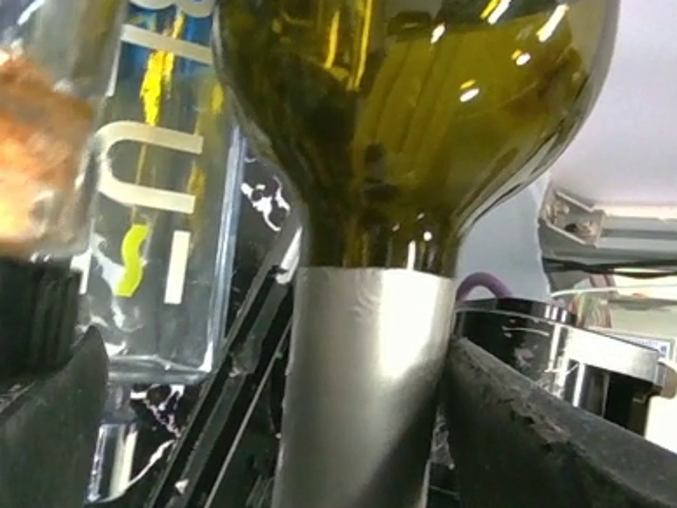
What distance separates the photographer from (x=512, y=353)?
0.875 feet

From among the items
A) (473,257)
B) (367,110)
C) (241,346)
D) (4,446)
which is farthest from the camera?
(473,257)

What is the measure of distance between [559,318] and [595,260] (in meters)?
0.391

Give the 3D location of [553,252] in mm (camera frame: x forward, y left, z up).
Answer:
(636, -175, 1)

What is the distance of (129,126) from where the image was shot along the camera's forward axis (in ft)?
0.591

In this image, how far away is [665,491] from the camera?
7.4 centimetres

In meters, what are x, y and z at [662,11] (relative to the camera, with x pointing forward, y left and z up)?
(0.459, -0.190, 0.143)

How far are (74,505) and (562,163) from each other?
21.53 inches

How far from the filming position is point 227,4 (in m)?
0.128

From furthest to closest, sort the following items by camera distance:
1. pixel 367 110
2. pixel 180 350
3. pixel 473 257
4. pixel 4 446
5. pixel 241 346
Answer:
pixel 473 257
pixel 241 346
pixel 180 350
pixel 367 110
pixel 4 446

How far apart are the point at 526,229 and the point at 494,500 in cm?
50.1

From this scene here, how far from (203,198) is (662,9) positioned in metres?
0.371

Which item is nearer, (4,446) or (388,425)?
(4,446)

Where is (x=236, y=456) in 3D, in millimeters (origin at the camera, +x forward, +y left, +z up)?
(321, 44, -87)

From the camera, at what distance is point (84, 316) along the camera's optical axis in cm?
17.6

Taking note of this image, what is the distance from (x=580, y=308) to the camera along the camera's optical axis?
2.184 feet

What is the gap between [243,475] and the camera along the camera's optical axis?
325 millimetres

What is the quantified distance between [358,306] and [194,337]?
0.257 feet

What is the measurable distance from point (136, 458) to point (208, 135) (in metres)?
0.145

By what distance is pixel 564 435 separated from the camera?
0.093m

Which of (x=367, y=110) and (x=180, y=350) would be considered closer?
(x=367, y=110)

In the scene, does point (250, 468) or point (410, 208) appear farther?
point (250, 468)

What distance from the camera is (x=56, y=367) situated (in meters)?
0.115
